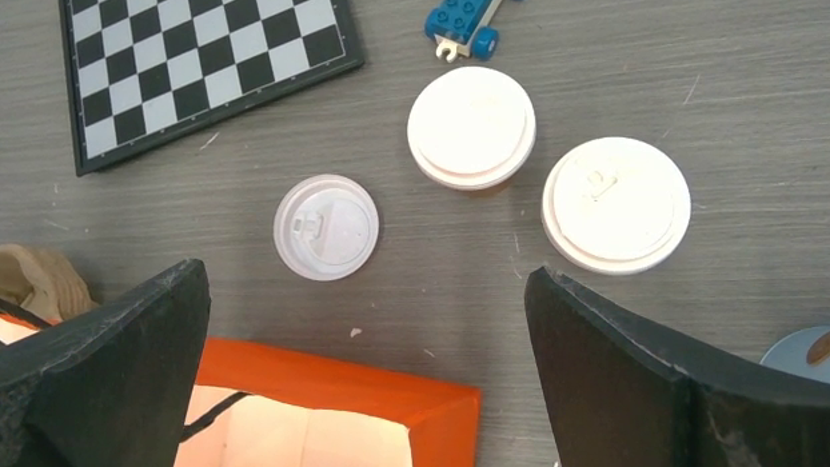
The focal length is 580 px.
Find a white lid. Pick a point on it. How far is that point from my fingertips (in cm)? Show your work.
Where the fingertips would meet: at (365, 278), depth ≈ 14.9 cm
White lid: at (327, 220), depth ≈ 51.2 cm
Ahead = object depth - fingertip depth = 51.2 - 14.9 = 36.3 cm
Right of the fingertips ≈ -4.1 cm
Down from the fingertips ≈ -0.7 cm
Straight-line distance = sqrt(ahead^2 + right^2 + down^2) = sqrt(36.3^2 + (-4.1)^2 + (-0.7)^2) = 36.5 cm
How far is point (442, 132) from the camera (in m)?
0.403
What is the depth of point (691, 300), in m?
0.427
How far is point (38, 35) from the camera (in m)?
0.674
